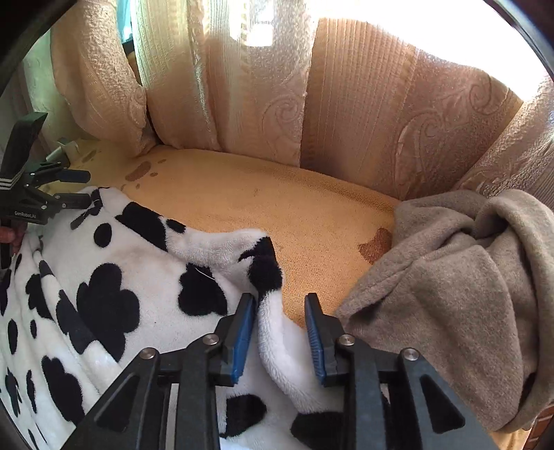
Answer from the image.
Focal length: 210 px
Between the surface at [123, 217] and the paw-print cover at [277, 194], the distance is 5.9 in.
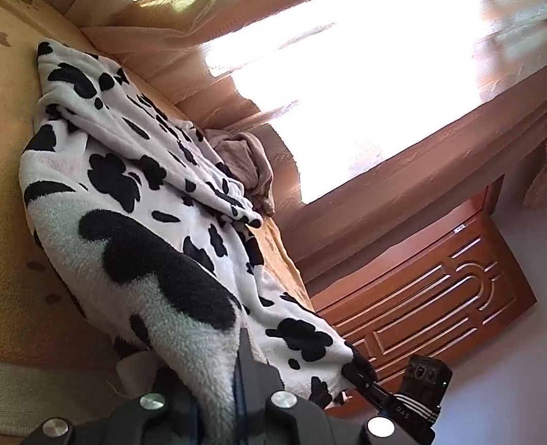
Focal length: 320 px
Between the surface at [328, 291] and the surface at [410, 207], the distance is 49.6 in.
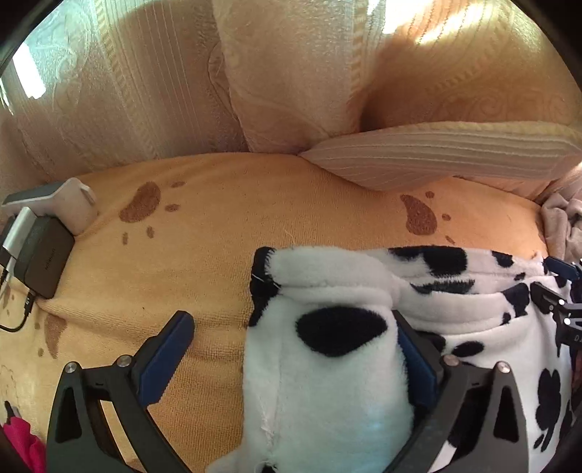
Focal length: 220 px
Between the surface at [171, 348] and the orange paw-print cover at [226, 233], the distance is 2.8 in.
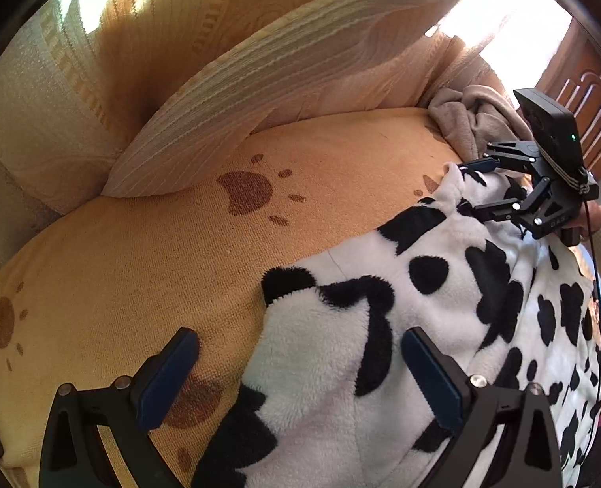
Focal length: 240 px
Between the orange paw-print cover at [155, 243] and the surface at [388, 158], the distance is 8.3 in.
